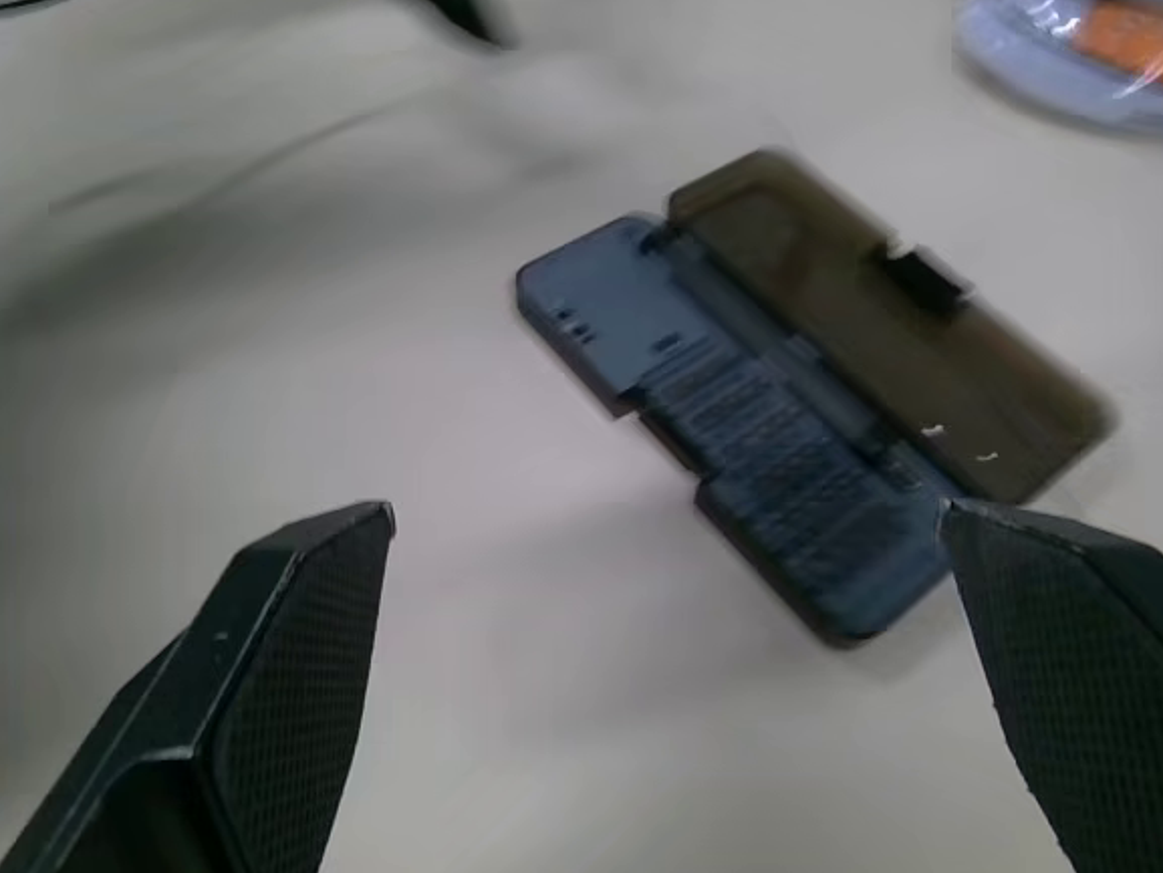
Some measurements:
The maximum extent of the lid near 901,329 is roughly 20 centimeters.
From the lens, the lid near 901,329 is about 34 centimeters away.
